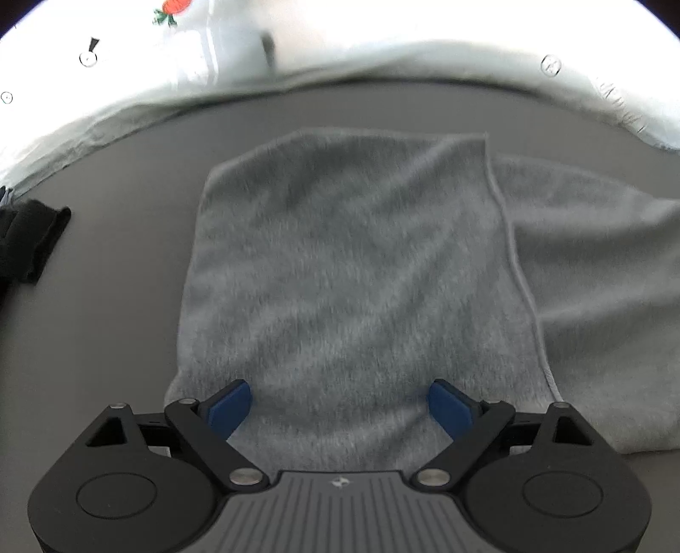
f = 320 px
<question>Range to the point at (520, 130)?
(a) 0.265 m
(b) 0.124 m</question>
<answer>(a)</answer>
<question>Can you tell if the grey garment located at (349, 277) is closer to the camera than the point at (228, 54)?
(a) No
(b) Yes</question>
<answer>(b)</answer>
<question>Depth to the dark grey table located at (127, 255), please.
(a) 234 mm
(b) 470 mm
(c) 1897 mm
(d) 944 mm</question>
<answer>(a)</answer>
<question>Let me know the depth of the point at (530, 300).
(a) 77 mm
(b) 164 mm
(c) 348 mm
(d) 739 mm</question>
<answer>(b)</answer>
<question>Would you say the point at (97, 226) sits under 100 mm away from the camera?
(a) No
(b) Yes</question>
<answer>(a)</answer>
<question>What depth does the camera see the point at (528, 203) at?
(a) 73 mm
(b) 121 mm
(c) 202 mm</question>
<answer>(c)</answer>
